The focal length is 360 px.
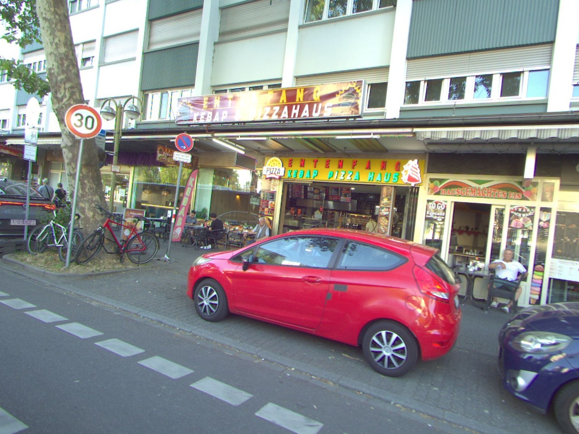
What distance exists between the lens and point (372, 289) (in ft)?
12.8

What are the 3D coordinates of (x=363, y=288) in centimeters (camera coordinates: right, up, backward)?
(82, -76, -394)

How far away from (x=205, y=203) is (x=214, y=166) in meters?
1.41

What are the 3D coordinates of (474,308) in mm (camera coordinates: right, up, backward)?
(3905, -1853, -7427)

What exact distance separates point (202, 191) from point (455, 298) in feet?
36.1

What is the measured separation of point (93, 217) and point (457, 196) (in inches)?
326

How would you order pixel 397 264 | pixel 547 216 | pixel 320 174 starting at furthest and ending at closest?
pixel 320 174 → pixel 547 216 → pixel 397 264

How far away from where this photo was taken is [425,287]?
12.3 ft

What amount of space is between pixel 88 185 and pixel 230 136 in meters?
3.89

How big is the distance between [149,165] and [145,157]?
1.58 feet

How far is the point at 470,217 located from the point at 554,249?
5073mm

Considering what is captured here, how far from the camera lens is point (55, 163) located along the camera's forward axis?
18712 mm

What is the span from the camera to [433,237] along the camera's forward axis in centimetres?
1060

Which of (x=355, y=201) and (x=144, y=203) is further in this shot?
(x=144, y=203)

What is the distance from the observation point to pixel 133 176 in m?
15.2

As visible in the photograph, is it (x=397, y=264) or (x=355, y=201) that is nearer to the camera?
(x=397, y=264)

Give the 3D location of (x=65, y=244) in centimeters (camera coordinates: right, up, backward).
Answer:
(-432, -51, -694)

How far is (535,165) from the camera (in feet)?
22.6

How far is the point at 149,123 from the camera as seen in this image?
565 inches

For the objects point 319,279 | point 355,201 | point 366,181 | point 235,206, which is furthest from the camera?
point 355,201

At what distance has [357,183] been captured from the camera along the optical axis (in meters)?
10.1

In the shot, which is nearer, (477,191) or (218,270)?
(218,270)

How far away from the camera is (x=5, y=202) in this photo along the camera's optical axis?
8.19m
